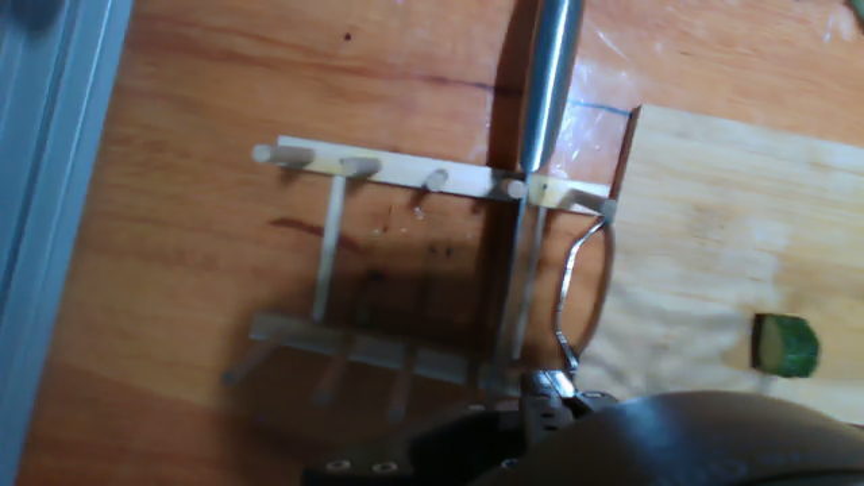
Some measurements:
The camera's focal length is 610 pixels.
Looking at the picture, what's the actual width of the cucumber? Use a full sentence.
The estimated width of the cucumber is 1.7 in.
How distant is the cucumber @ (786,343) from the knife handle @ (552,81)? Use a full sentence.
The cucumber lies at a distance from the knife handle of about 8.4 in.
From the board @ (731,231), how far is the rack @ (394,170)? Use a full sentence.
Measured point to point, the board and the rack are 8.5 in apart.
